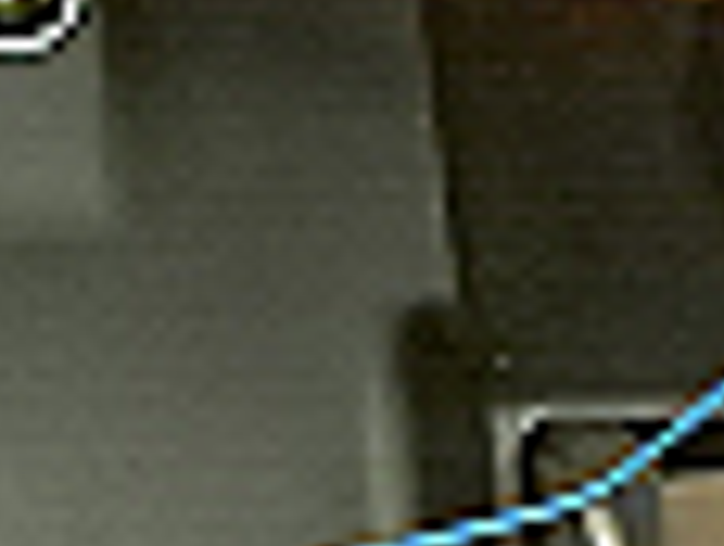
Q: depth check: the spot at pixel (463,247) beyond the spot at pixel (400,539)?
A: Yes
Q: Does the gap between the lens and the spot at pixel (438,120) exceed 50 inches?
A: No
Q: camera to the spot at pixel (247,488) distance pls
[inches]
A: About 16.6 inches
